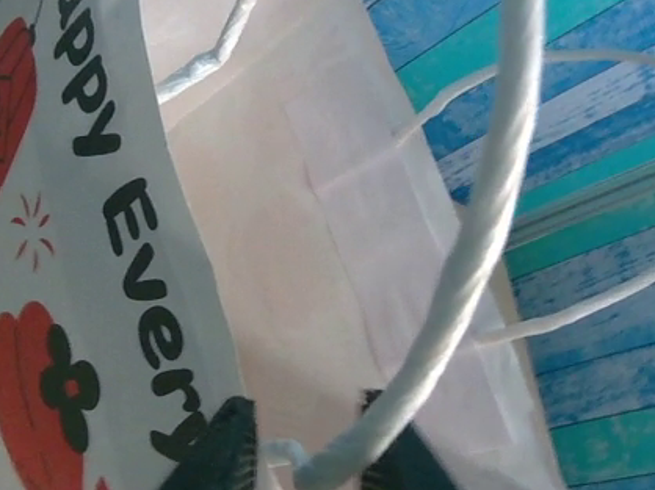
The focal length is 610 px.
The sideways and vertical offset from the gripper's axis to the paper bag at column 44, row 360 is 6.4 centimetres to the left and 2.7 centimetres down.
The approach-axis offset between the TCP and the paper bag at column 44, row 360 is 4.6 centimetres.
